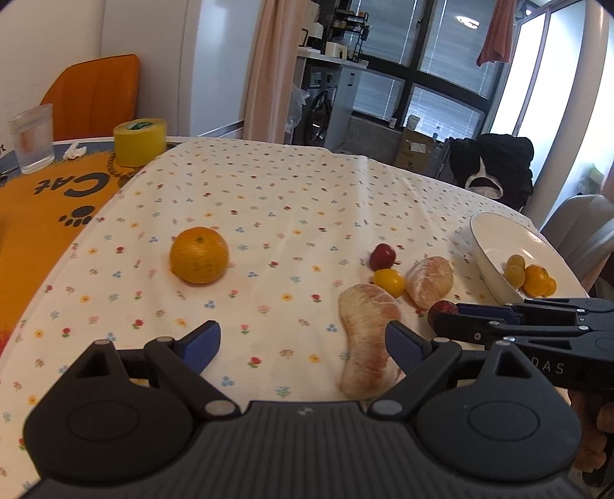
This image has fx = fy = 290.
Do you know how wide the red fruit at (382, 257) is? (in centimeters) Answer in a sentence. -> A grasp on the red fruit at (382, 257) requires a jaw opening of about 2.1 centimeters.
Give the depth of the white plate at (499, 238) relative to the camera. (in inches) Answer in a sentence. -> Relative to the camera, the white plate at (499, 238) sits at a depth of 12.6 inches.
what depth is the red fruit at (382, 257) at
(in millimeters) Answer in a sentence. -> The camera sees the red fruit at (382, 257) at a depth of 242 millimeters.
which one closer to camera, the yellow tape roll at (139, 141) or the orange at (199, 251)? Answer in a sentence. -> Comparing the yellow tape roll at (139, 141) and the orange at (199, 251), the smaller distance from the camera belongs to the orange.
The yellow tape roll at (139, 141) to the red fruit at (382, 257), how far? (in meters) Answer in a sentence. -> The distance from the yellow tape roll at (139, 141) to the red fruit at (382, 257) is 0.333 meters.
